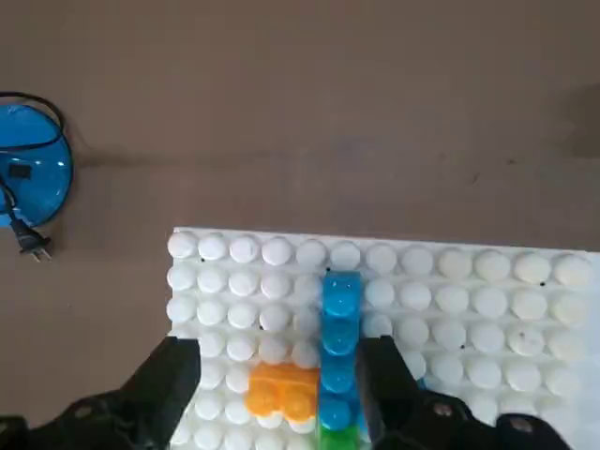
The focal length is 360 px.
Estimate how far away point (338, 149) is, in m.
0.35
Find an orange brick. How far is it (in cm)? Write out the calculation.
Position in the image: (282, 388)
Opposite edges: (247, 388), (316, 398)
Apparent size = √((316 - 247)² + (398 - 388)²) = 70 px
Physical size ≈ 6.3 cm
Distance = focal length · physical size / apparent size = 360 · 6.3 / 70 = 32.4 cm
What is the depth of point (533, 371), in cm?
30.6
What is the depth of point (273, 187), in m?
0.37
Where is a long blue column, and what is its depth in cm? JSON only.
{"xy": [339, 328], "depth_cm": 29.7}
